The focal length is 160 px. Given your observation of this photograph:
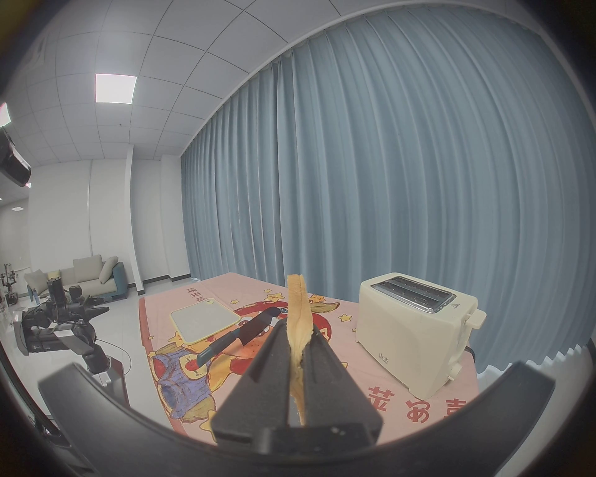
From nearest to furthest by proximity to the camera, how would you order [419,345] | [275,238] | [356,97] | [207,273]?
[419,345] → [356,97] → [275,238] → [207,273]

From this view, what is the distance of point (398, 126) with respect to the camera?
0.746 meters

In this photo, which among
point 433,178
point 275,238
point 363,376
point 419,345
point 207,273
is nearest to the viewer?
point 419,345

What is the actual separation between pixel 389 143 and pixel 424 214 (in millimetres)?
455

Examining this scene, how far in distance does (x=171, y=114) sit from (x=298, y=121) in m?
2.273

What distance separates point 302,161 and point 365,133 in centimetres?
48.7

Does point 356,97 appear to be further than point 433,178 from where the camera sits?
Yes

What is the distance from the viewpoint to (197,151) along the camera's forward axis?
7.867 ft

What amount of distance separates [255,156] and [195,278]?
2.860 m

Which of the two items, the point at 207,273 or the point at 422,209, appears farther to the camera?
the point at 207,273

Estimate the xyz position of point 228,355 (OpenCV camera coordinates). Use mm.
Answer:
(-169, 285, 321)

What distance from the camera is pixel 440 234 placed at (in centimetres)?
70.5

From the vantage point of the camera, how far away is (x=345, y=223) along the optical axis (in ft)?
3.395

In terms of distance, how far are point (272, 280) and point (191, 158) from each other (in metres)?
2.889

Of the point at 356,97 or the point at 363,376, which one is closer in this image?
the point at 363,376

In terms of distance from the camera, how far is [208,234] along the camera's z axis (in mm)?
2281

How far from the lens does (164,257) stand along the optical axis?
3.025 metres

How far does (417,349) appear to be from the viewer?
18.2 centimetres

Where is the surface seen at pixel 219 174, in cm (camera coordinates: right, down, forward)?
(-104.4, -85.1, 192.8)

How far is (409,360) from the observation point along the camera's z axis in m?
0.191

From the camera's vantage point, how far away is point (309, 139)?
3.659 ft

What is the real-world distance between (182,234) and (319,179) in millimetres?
3443

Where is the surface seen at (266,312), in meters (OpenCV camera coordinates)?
(-0.090, 0.210, 0.426)
